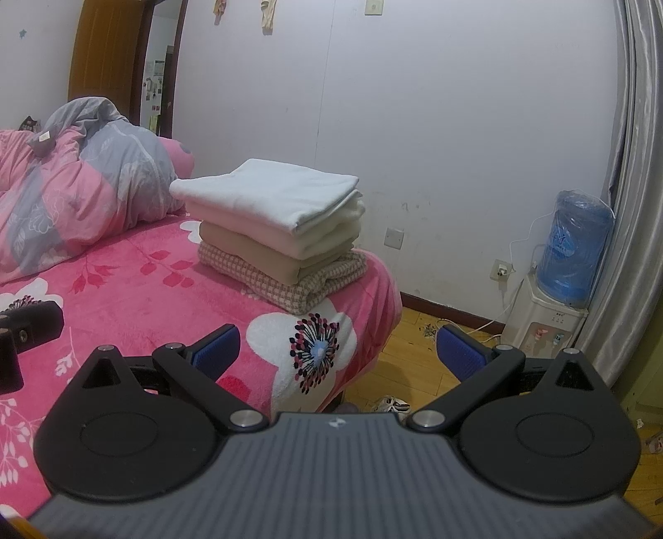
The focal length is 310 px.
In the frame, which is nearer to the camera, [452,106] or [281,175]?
[281,175]

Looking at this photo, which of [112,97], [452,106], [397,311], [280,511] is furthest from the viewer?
[112,97]

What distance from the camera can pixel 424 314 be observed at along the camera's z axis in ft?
4.449

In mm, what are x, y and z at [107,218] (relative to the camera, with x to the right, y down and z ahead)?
(-537, -88, 561)

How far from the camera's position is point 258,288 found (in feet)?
1.670

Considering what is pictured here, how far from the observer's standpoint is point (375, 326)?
2.056ft

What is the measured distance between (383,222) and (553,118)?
32.63 inches

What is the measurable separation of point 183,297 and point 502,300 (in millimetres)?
1180

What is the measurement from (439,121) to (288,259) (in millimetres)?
897

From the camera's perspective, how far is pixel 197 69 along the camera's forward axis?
1383 millimetres

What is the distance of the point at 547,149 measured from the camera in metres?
0.892

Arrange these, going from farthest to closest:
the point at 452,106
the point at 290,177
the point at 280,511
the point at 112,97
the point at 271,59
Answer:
the point at 112,97
the point at 271,59
the point at 452,106
the point at 290,177
the point at 280,511

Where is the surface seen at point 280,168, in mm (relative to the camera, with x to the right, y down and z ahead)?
(-116, -174, 589)

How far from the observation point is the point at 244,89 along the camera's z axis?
1.323 metres

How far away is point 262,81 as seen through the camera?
4.176ft

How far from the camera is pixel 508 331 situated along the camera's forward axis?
3.605 ft

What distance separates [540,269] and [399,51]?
98.0 cm

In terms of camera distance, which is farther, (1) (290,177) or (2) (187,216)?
(2) (187,216)

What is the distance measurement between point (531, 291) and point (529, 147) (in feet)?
1.719

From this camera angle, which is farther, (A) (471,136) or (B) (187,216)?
(A) (471,136)

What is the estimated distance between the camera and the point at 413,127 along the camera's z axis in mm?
1096

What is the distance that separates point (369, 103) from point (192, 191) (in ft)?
2.962

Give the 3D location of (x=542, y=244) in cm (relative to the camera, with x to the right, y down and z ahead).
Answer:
(78.7, -4.4, 100.4)
